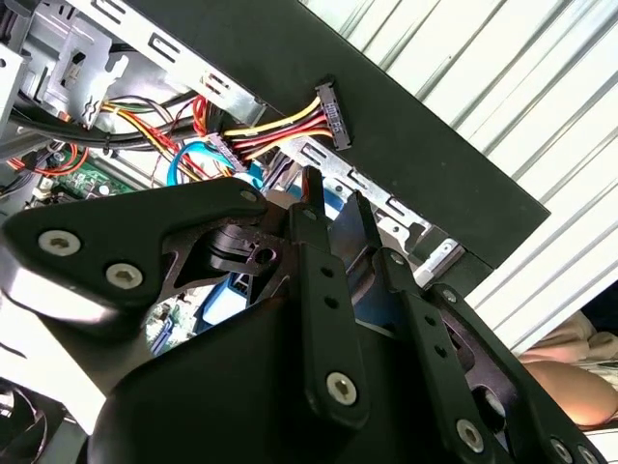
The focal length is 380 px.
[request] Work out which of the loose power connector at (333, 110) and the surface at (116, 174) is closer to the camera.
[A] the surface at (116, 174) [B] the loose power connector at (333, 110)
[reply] B
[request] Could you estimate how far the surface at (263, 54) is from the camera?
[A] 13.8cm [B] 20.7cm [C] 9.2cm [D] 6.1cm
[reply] A
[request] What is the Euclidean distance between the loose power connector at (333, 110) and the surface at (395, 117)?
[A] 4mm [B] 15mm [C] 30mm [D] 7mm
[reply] C
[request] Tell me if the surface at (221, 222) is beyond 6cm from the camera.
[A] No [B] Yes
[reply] B
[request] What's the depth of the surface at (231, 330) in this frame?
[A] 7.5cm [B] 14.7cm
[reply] A
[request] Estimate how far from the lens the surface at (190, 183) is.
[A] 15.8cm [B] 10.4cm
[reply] B
